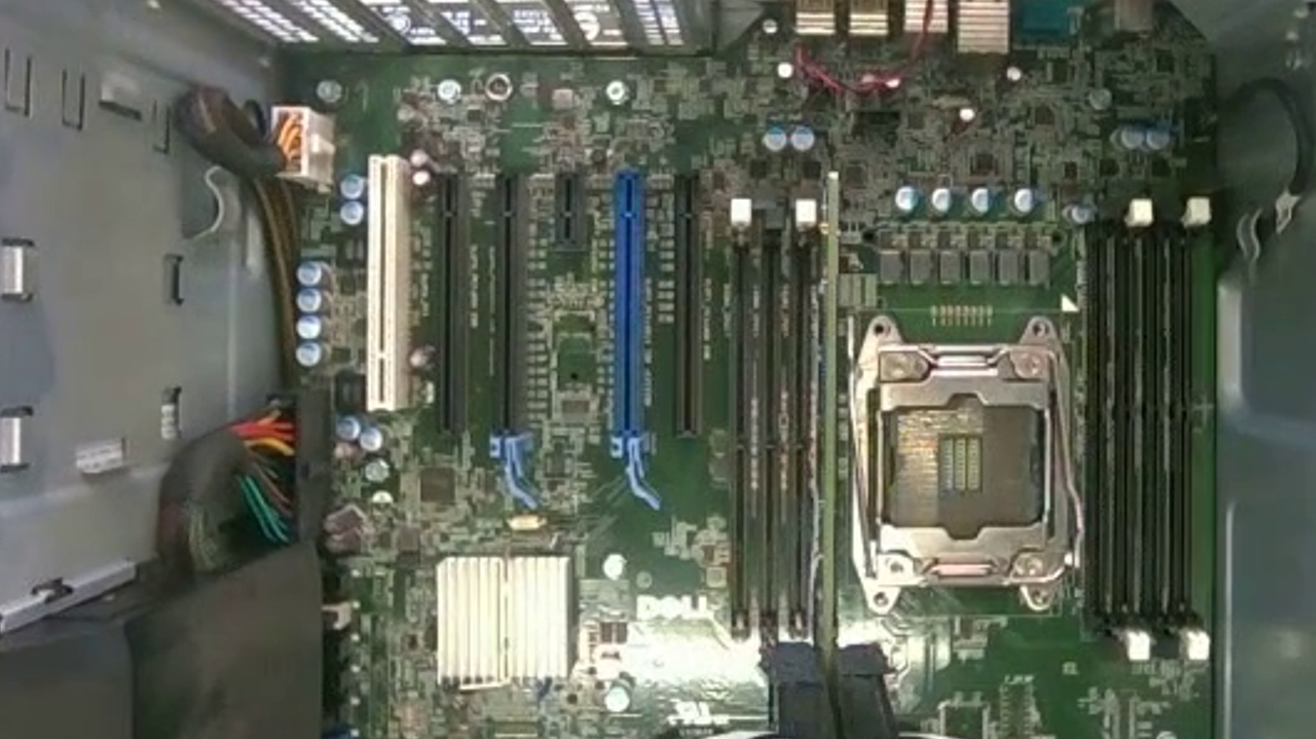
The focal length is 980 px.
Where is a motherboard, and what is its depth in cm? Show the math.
Position in the image: (720, 354)
Edges: (336, 444), (1213, 387)
Span in pixels = sqrt((1213 - 336)^2 + (444 - 387)^2) = 879 px
Actual span: about 30.6 cm
Depth = focal length * actual span / span in pixels = 980 * 30.6 / 879 = 34.1 cm
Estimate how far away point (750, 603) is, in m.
0.340
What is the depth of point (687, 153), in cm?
34.4
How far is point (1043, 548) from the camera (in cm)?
34.0
